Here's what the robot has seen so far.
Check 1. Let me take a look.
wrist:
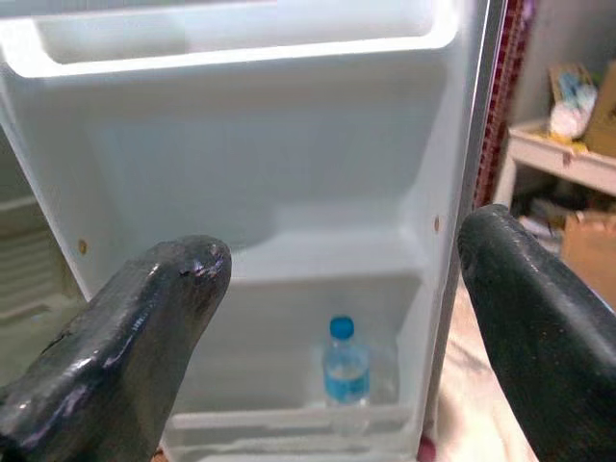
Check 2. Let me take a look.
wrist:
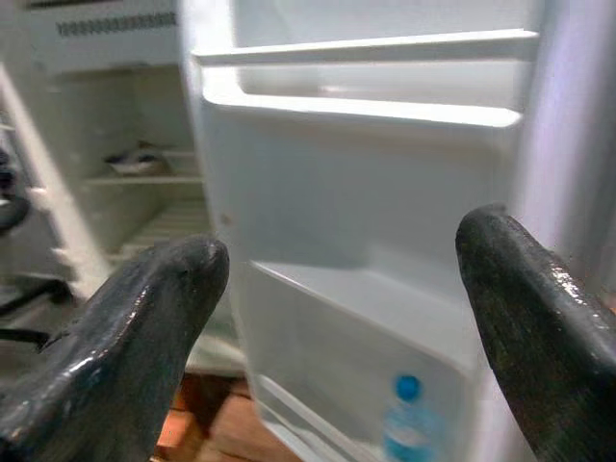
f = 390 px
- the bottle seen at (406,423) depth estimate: 44.4 centimeters
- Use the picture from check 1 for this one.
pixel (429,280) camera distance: 40.6 centimeters
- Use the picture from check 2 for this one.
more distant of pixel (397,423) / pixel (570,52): pixel (397,423)
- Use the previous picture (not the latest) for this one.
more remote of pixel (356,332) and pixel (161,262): pixel (356,332)
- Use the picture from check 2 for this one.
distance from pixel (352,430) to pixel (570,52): 52.7 centimeters
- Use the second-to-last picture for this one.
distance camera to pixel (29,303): 57.3 centimeters
